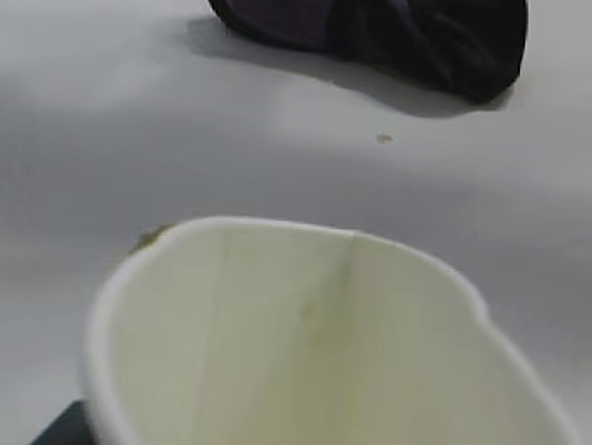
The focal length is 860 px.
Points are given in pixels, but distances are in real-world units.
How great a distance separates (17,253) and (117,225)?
1.17 inches

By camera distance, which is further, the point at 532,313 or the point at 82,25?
the point at 82,25

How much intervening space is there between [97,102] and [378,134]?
102mm

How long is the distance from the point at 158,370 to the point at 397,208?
16.2 cm

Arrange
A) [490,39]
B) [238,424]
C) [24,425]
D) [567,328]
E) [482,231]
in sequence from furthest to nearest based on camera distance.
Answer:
[490,39]
[482,231]
[567,328]
[24,425]
[238,424]

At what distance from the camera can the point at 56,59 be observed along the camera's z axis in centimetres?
33.8

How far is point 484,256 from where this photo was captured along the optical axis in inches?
9.88

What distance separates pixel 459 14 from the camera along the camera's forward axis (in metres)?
0.304

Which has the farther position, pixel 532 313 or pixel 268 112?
pixel 268 112

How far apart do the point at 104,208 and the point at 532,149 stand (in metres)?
0.145

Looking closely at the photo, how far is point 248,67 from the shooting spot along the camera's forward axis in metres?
0.339

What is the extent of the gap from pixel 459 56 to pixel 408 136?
0.104ft

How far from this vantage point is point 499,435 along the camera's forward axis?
105 millimetres

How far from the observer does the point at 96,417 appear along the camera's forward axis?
110mm

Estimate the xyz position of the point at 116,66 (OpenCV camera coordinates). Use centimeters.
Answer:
(-7.0, -6.0, 33.6)

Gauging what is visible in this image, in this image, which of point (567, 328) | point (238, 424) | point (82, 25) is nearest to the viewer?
point (238, 424)

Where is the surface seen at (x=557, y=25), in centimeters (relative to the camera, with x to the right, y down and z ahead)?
(11.2, -8.4, 37.9)

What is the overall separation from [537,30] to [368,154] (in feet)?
0.414

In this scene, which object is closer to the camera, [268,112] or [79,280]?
[79,280]

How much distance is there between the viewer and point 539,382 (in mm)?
196

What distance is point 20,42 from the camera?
34.7cm

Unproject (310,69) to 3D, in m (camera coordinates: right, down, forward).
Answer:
(0.005, -0.059, 0.339)

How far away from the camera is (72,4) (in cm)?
38.0
